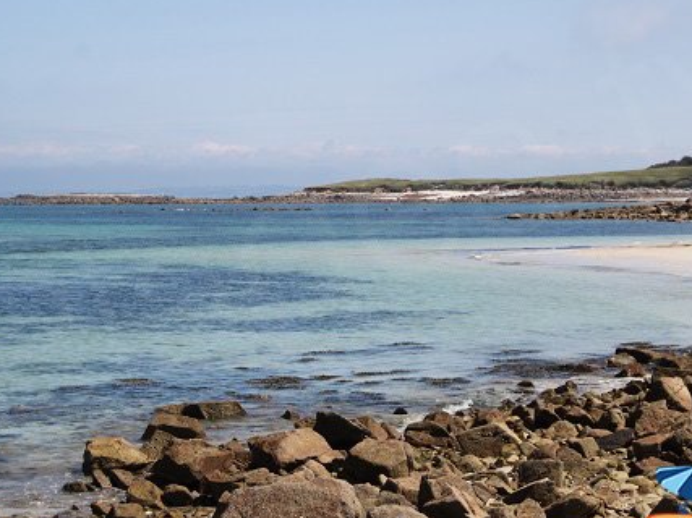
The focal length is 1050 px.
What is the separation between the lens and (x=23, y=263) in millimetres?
58256

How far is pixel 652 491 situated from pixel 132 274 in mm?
40777

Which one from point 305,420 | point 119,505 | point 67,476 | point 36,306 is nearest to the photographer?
point 119,505

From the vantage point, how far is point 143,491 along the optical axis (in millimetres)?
11971

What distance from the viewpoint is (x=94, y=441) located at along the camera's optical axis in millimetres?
13901

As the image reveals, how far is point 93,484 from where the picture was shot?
42.5ft

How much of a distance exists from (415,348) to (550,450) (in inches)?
460

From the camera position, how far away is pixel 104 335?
27.6 meters

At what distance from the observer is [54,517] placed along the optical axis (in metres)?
11.7

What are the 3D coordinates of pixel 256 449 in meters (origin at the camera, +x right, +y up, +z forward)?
(-1.08, -2.32, 12.90)

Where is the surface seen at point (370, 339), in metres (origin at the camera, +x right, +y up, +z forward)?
(0.61, -2.00, 26.19)

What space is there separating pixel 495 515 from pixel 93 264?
161ft

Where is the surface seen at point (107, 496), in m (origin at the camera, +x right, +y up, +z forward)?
(-2.80, -2.80, 12.58)

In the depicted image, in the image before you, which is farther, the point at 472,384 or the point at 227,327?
the point at 227,327

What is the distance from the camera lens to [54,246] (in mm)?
74558

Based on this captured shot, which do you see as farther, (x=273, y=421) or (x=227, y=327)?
(x=227, y=327)

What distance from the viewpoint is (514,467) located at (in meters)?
12.5

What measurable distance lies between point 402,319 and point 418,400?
39.1 ft

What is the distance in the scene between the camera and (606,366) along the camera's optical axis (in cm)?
2121

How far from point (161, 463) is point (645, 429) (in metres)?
6.13

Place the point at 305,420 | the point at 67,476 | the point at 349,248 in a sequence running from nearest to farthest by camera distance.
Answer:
the point at 67,476 → the point at 305,420 → the point at 349,248

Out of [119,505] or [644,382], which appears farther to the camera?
[644,382]

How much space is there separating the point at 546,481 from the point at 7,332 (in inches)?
832
